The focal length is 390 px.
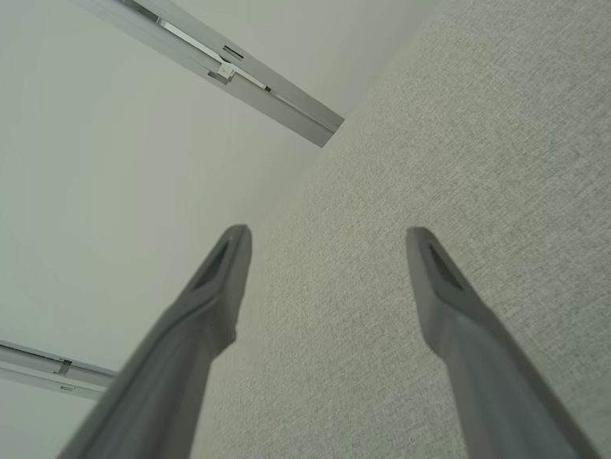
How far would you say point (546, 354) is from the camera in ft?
0.495

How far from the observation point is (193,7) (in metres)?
0.602

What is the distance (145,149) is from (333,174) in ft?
1.703

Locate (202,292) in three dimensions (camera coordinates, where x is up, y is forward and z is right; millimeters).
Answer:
(-13, 85, -22)

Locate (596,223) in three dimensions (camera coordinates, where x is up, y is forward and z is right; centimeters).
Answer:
(0.2, 15.2, 11.5)

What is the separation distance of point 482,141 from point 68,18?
67.4 cm

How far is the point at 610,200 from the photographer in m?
0.150

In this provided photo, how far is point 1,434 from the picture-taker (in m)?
1.207

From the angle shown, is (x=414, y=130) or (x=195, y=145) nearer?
(x=414, y=130)

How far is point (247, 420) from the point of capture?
12.42 inches

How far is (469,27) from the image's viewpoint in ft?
0.920

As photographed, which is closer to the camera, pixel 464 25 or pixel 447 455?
pixel 447 455

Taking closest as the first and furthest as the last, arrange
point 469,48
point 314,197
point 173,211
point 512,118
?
point 512,118 → point 469,48 → point 314,197 → point 173,211

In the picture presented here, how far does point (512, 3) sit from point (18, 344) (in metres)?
1.347

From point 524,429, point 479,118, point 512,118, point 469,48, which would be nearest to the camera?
point 524,429

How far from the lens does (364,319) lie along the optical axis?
243 mm

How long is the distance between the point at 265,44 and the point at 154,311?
2.413 ft

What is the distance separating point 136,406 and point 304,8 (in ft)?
2.172

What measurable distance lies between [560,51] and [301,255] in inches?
9.29

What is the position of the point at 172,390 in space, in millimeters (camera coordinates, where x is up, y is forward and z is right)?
(-27, 69, -22)

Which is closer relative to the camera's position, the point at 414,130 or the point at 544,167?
the point at 544,167

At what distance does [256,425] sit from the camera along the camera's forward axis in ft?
0.988

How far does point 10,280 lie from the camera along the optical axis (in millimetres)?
954
